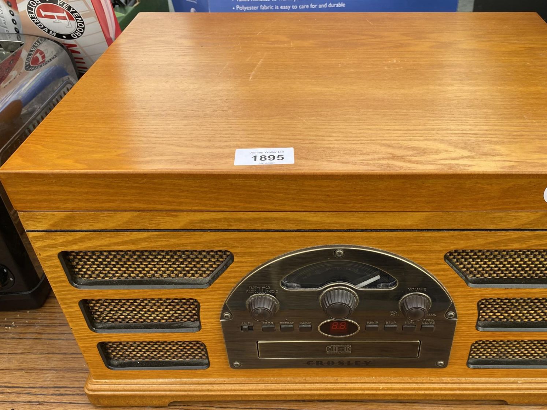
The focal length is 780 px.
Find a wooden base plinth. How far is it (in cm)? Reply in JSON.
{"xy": [338, 389], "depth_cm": 69.1}
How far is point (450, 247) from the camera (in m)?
0.61
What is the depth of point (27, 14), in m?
0.84
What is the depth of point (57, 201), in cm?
57.1
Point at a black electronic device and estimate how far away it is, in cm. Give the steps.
Pixel: (339, 313)
Endpoints: (223, 313), (455, 313)
Apparent span = 455 − 223 = 232 px
True span ≈ 18.9 cm
Depth = focal length × true span ÷ apparent span = 780 × 18.9 ÷ 232 = 63.5 cm
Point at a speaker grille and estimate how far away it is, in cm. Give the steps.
Pixel: (144, 268)
Endpoints: (64, 268), (231, 262)
Apparent span = √((231 − 64)² + (268 − 262)²) = 167 px
True span ≈ 13.3 cm
Depth = focal length × true span ÷ apparent span = 780 × 13.3 ÷ 167 = 62.1 cm
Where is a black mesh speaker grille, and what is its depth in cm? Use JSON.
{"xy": [533, 267], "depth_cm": 62.6}
